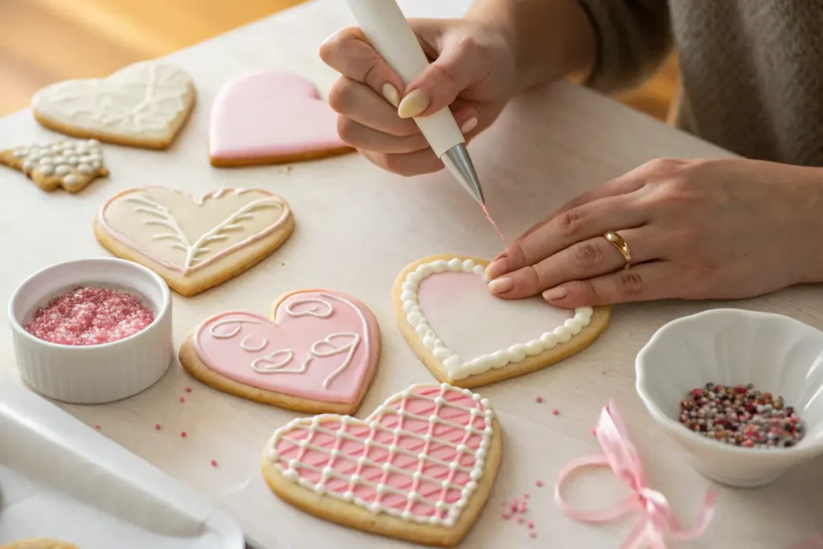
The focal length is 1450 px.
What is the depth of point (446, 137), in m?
0.693
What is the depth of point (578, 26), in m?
0.859
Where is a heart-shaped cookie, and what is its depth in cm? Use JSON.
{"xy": [475, 311], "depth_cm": 66.9}
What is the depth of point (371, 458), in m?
0.592
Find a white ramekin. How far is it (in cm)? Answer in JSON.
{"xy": [92, 359], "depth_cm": 60.4}
